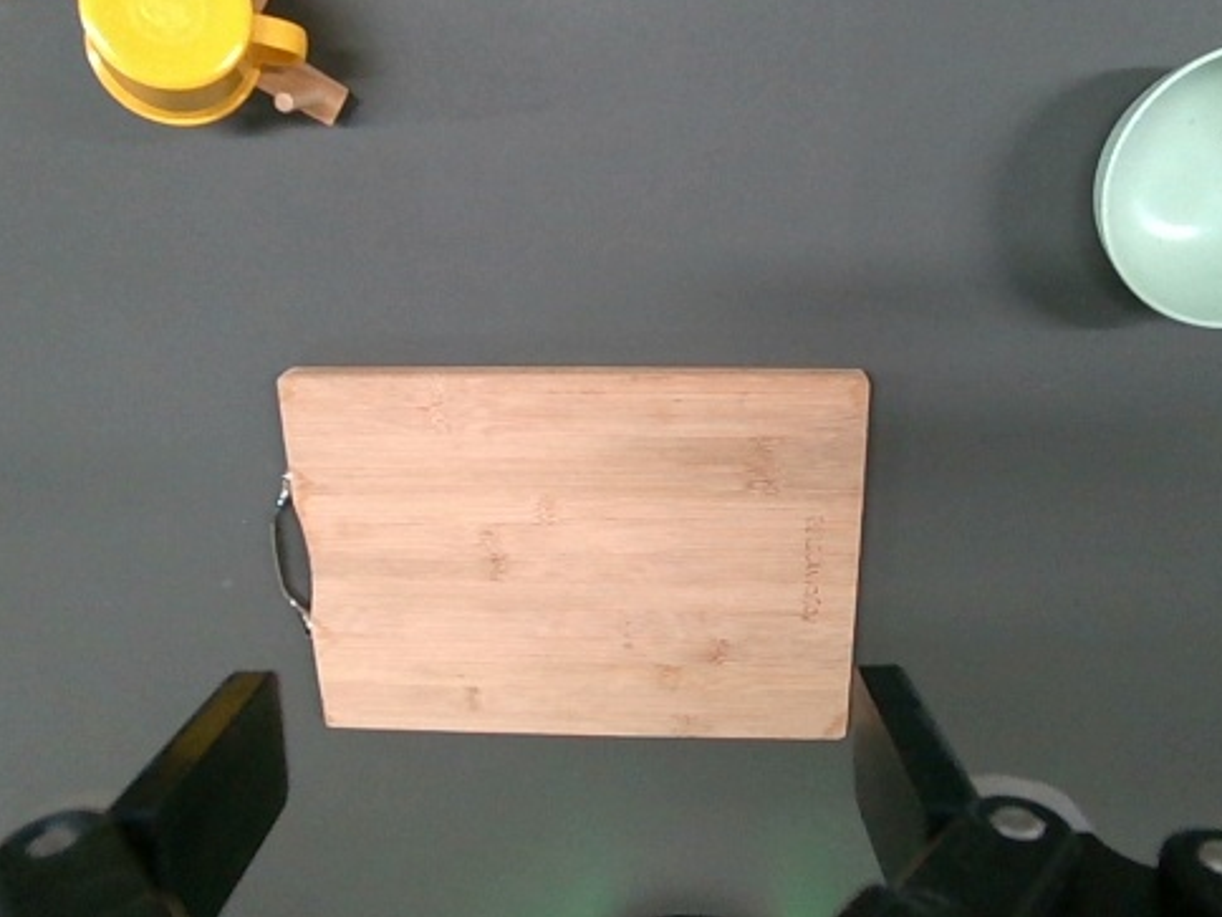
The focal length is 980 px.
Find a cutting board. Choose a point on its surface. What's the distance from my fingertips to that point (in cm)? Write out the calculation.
Where the fingertips would meet: pixel (572, 732), depth: about 16.4 cm
Cutting board: pixel (556, 551), depth: about 57.4 cm
Ahead = object depth - fingertip depth = 57.4 - 16.4 = 41.0 cm
Right of the fingertips: about -3.5 cm
Down from the fingertips: about 4.9 cm
Straight-line distance = sqrt(ahead^2 + right^2 + down^2) = sqrt(41.0^2 + (-3.5)^2 + 4.9^2) = 41.4 cm
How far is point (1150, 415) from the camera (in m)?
0.545
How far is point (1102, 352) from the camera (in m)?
0.536
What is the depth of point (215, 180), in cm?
53.2
